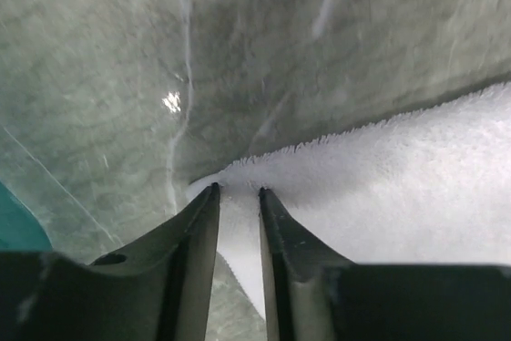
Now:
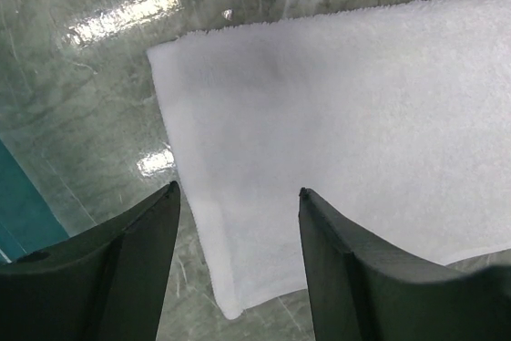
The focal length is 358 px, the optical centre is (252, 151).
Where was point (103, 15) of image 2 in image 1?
out of view
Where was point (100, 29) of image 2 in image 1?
out of view
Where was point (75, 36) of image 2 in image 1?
out of view
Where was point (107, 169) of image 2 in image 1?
[77, 114]
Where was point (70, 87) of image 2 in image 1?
out of view
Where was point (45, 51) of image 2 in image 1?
out of view
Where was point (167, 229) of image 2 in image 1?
on the gripper
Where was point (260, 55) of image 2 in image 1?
out of view
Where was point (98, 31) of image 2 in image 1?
out of view
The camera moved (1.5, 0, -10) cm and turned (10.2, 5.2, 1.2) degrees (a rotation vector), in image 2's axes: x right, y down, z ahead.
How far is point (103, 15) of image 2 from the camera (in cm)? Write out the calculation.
Match in image 1: out of view, so can't triangulate
Depth ≈ 19.4 cm
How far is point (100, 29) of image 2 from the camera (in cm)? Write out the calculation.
Match in image 1: out of view, so can't triangulate
Depth ≈ 19.7 cm
